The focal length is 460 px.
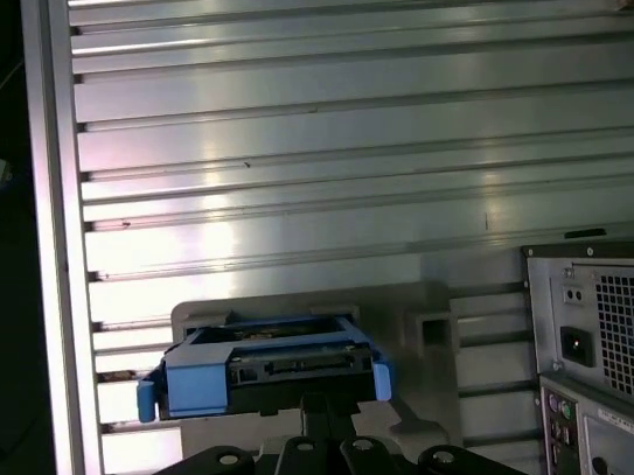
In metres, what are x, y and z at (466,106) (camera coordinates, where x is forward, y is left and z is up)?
(0.381, -0.121, 0.106)

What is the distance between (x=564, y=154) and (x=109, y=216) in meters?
0.372

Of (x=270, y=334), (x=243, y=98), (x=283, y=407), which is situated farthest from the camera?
(x=243, y=98)

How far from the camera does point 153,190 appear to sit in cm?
36.4

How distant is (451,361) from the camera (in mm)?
368

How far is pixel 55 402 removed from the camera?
1.152 ft

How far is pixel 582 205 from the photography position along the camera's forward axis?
38.4 centimetres

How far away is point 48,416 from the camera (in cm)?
113.7

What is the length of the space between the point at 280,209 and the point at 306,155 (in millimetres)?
48

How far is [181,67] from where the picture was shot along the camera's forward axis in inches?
14.49

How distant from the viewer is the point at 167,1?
0.369 meters

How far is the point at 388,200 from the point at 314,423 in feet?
0.844

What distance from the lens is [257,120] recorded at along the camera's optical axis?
0.370 meters

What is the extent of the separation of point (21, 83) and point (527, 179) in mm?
1268

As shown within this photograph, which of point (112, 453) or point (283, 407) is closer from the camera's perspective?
point (283, 407)

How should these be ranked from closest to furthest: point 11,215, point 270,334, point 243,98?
point 270,334 < point 243,98 < point 11,215

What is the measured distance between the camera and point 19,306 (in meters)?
1.134

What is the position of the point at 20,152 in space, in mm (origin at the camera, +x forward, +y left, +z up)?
(1150, 764, 220)

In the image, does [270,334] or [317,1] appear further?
[317,1]

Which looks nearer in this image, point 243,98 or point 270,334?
point 270,334

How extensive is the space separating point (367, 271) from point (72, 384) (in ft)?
0.821

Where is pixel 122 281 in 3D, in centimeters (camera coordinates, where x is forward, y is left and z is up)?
(35.9, 15.4, -3.5)

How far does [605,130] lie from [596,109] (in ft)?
0.062
